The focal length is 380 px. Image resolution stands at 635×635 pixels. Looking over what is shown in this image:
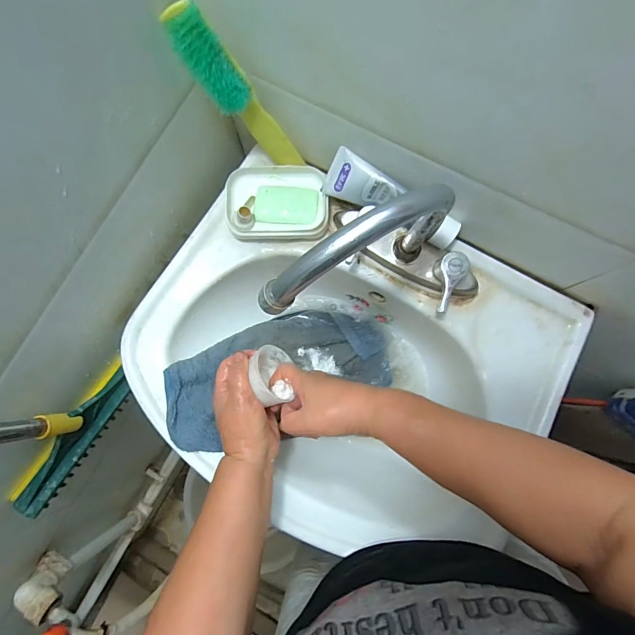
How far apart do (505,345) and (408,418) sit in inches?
7.66

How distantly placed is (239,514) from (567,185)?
37.9cm

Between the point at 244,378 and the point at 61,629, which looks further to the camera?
the point at 61,629

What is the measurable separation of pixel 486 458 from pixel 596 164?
22.8 centimetres

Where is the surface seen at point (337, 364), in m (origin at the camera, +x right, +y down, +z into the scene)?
(0.026, 0.065, 0.526)

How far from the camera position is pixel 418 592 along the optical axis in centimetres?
23.9

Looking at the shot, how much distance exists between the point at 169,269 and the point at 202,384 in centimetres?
14.7

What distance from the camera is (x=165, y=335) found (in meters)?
0.46

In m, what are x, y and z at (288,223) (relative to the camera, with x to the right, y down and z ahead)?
(-0.035, -0.111, 0.454)

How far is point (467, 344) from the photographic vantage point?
18.05 inches

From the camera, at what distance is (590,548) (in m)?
0.26

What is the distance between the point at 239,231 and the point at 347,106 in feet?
0.57

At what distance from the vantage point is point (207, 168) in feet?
1.56

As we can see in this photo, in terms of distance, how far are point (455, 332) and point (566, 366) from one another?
0.12m

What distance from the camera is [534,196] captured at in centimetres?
33.5

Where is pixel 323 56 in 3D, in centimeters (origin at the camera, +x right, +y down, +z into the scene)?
(0.5, -21.7, 32.2)

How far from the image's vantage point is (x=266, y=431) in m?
0.38

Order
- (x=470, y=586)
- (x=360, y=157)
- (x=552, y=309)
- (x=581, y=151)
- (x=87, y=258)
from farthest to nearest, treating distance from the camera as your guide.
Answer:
(x=552, y=309) > (x=360, y=157) > (x=87, y=258) > (x=581, y=151) > (x=470, y=586)

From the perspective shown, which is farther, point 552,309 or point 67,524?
point 67,524

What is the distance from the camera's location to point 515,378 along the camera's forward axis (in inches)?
17.69

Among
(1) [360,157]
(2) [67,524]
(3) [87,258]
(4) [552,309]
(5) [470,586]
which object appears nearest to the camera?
(5) [470,586]

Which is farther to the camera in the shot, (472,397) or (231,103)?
(472,397)

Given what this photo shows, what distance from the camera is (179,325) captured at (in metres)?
0.47
